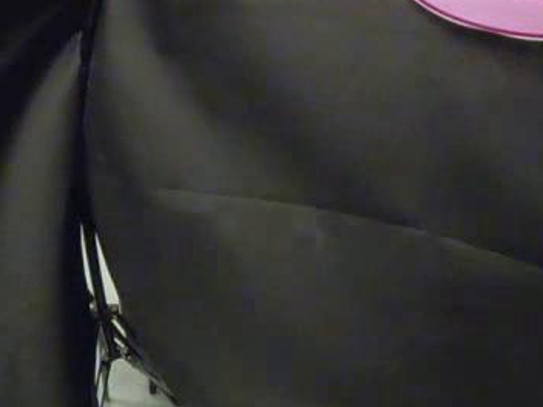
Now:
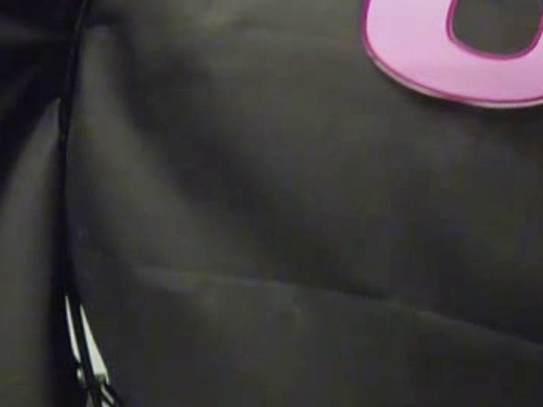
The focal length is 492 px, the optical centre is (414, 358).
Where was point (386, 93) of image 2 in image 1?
[419, 24]
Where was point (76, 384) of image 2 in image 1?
[87, 317]
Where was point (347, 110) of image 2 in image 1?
[380, 36]
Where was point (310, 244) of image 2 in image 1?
[337, 169]
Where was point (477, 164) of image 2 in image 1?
[511, 94]
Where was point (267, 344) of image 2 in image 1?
[287, 272]
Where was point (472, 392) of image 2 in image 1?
[495, 328]
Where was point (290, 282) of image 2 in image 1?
[314, 208]
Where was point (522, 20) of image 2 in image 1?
out of view
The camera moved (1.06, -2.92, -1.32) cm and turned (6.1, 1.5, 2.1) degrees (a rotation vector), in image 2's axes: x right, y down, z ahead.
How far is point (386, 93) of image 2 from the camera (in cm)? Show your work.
In image 1: (419, 24)
Lens distortion: too large to triangulate
Depth by eye ≈ 41.5 cm
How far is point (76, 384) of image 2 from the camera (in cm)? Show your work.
In image 1: (87, 317)
Lens distortion: too large to triangulate
Depth by eye ≈ 56.8 cm
